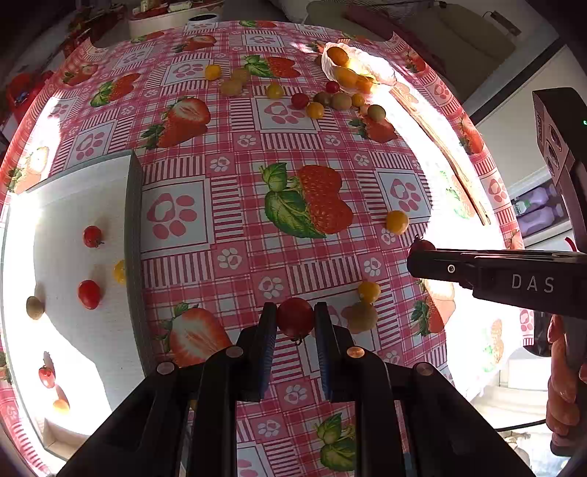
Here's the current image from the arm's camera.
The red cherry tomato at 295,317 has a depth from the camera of 4.6 inches.
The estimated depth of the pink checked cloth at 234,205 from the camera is 7.5 inches.
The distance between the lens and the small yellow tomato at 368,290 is 7.2 inches.
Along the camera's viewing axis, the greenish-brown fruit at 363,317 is 6.8 inches out.
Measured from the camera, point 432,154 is 11.3 inches away.
